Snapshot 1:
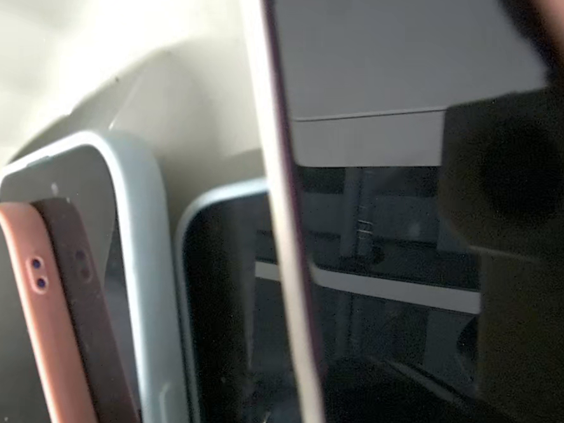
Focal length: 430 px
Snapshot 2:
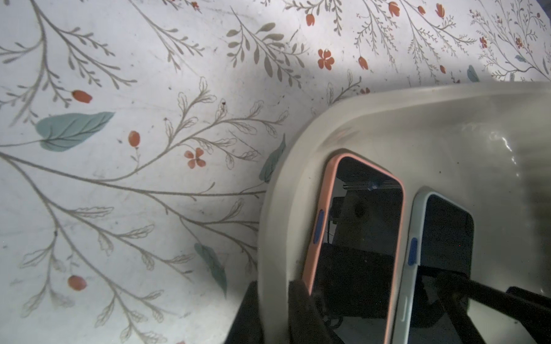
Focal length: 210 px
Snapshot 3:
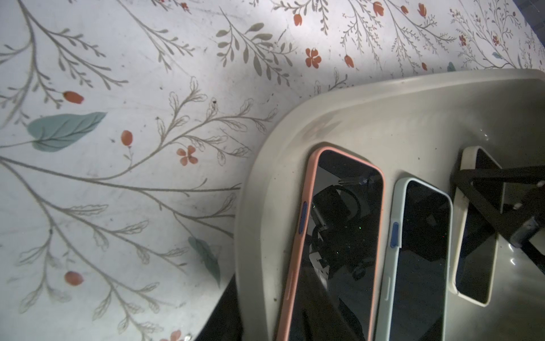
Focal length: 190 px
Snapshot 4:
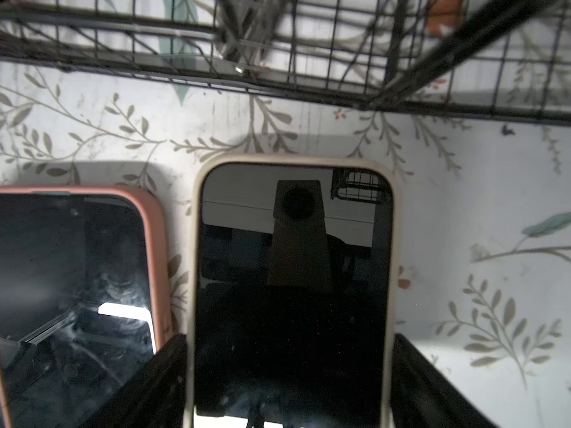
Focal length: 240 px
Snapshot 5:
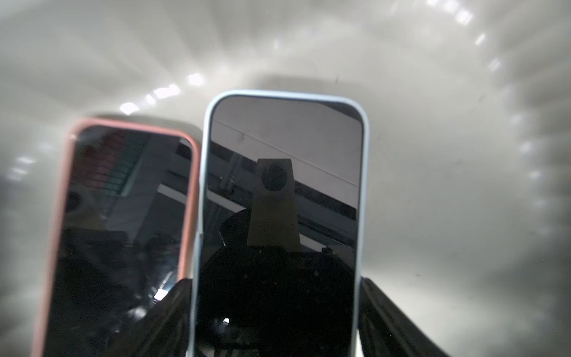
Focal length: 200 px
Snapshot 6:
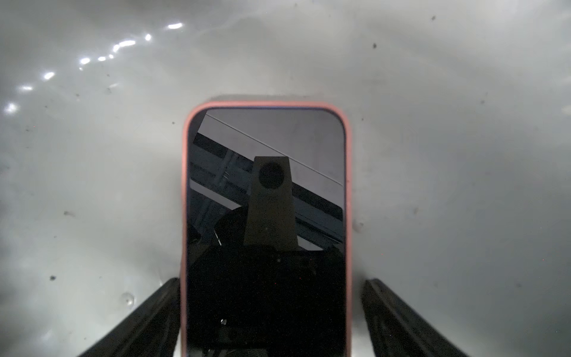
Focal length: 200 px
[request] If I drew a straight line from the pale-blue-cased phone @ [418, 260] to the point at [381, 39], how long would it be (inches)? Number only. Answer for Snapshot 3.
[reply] 7.8
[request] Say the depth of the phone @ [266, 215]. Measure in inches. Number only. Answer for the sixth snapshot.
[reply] 3.5
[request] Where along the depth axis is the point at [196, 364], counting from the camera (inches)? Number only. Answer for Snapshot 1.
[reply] 3.8
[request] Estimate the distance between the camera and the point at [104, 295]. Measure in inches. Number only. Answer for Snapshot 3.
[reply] 3.9
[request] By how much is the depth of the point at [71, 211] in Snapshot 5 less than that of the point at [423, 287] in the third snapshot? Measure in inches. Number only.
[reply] 1.9
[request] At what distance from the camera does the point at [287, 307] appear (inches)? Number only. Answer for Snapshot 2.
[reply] 3.1
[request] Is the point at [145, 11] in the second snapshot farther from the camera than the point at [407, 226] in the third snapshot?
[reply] No
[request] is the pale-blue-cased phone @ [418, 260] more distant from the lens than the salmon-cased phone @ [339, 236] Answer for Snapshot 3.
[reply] Yes
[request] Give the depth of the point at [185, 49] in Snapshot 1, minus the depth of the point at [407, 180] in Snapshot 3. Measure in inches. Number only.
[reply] -2.9
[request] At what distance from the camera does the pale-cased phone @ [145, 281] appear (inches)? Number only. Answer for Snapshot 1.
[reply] 3.3
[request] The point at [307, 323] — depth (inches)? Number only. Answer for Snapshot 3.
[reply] 2.8
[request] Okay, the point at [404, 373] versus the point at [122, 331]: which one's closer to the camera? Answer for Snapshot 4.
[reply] point at [404, 373]
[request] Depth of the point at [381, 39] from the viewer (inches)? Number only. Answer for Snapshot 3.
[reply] 7.6
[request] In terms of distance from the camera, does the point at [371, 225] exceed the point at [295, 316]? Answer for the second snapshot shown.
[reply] Yes
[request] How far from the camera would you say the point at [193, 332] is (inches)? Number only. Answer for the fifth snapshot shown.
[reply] 3.1
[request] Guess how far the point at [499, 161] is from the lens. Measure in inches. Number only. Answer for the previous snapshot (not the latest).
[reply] 4.9
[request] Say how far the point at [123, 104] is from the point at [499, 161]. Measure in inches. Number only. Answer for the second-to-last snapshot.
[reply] 8.8
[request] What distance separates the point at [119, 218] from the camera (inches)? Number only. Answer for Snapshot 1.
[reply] 3.4
